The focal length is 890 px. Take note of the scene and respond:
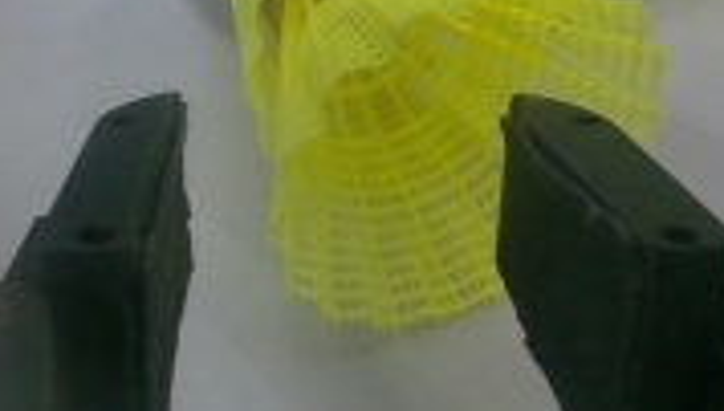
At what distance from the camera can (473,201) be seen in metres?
0.16

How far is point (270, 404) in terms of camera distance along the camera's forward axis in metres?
0.15

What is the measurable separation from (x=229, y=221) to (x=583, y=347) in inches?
3.68

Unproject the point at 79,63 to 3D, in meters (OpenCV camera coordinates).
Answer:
(-0.063, -0.032, 0.190)

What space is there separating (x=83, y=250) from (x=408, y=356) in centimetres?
8.8

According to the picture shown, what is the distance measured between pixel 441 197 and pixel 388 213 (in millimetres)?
10

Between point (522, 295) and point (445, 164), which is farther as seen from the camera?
point (445, 164)

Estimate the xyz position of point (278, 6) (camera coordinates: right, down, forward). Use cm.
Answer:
(-1.4, -3.3, 14.1)

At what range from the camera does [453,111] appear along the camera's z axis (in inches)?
6.40

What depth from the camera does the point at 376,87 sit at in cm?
16.5

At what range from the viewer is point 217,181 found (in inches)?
6.73

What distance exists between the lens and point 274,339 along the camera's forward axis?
0.499 feet

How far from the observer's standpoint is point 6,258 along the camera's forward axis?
0.534 ft

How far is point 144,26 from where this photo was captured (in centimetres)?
19.6

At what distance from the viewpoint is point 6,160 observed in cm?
17.6

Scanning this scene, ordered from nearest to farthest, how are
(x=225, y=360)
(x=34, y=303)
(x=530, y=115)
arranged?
1. (x=34, y=303)
2. (x=530, y=115)
3. (x=225, y=360)

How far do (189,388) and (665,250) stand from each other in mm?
95

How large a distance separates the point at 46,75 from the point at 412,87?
3.27 inches

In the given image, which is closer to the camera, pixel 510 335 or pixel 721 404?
pixel 721 404

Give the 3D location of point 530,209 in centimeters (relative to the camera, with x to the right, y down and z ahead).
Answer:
(1.7, 0.0, 9.2)

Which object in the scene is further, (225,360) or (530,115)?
(225,360)

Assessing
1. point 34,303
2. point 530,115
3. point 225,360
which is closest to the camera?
point 34,303
